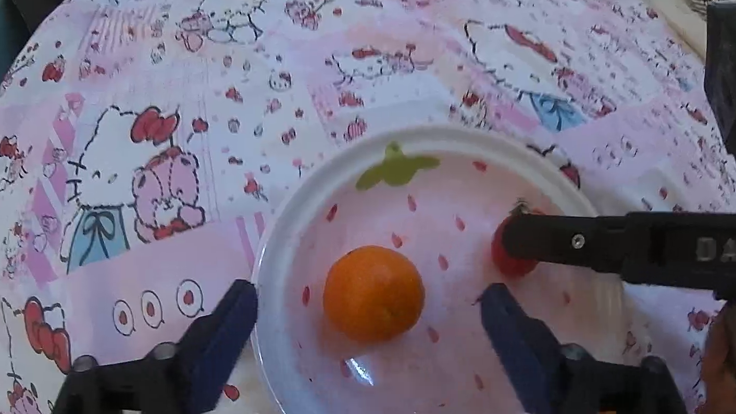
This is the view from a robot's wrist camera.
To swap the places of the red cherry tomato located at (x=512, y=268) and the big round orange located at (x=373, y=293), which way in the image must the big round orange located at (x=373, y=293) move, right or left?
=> right
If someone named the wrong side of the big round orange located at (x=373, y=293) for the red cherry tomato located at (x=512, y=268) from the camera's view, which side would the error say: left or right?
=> left
